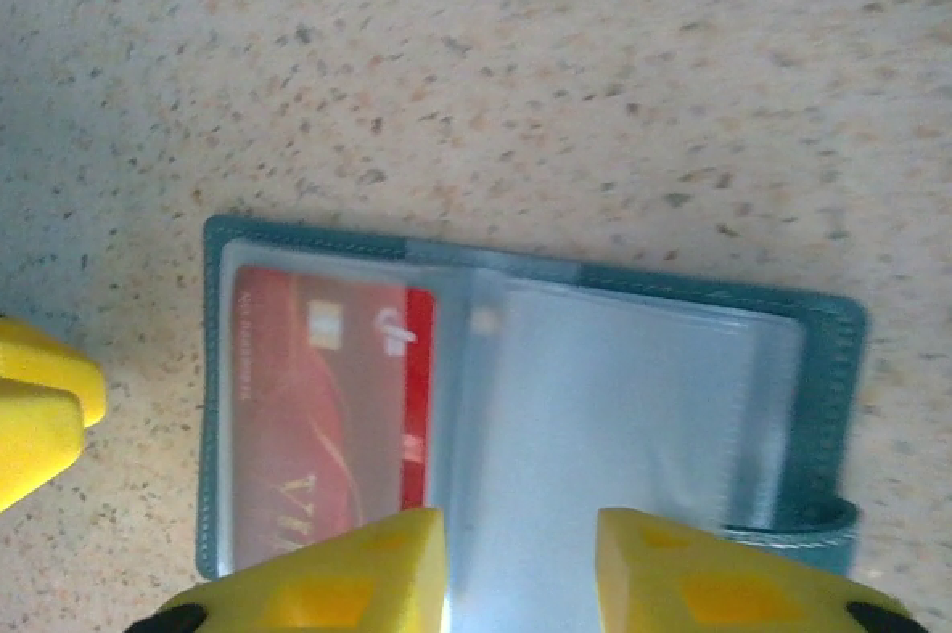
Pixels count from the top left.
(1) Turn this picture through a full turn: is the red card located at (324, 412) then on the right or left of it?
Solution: Left
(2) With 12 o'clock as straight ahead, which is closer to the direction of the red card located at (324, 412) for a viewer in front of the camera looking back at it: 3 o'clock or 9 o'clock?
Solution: 3 o'clock
